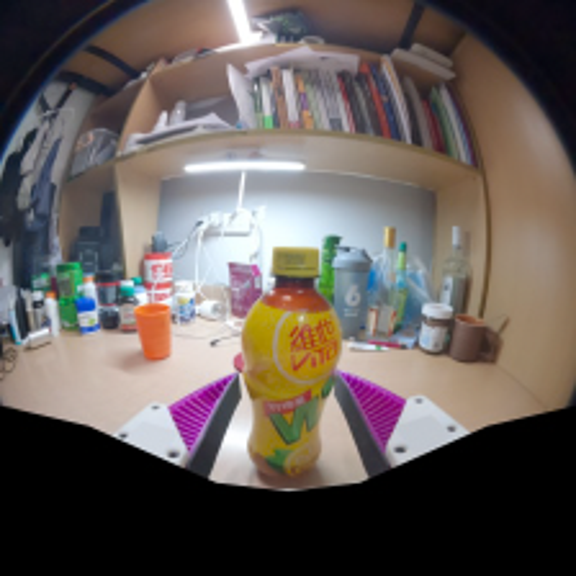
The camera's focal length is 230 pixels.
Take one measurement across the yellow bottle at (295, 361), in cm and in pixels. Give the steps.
Real size ≈ 5.6 cm
Edges: (245, 361), (338, 361)
Apparent size = 338 - 245 = 93 px
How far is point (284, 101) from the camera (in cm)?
40.1
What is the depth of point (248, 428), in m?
0.227
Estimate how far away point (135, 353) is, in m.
0.356
